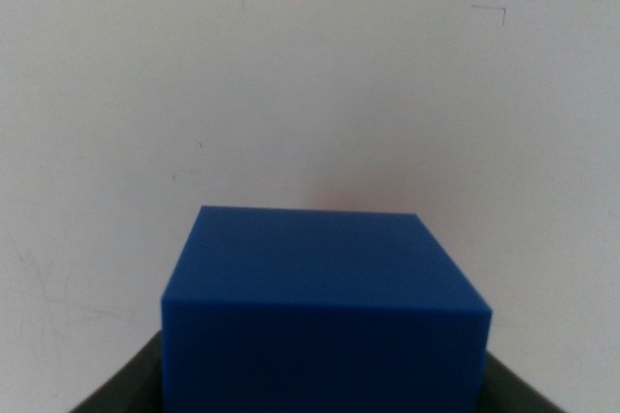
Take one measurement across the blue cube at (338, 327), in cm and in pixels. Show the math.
True size ~ 5.5 cm
Edges: (163, 327), (488, 327)
Size in the image = 488 - 163 = 325 px
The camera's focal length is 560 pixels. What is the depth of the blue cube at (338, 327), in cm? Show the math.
Depth = focal length * true size / size in the image = 560 * 5.5 / 325 = 9.5 cm
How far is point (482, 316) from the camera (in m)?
0.095
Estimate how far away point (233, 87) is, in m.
0.245
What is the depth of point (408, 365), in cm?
9.9
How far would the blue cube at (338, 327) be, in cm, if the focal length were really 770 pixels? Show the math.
Depth = focal length * true size / size in the image = 770 * 5.5 / 325 = 13.0 cm
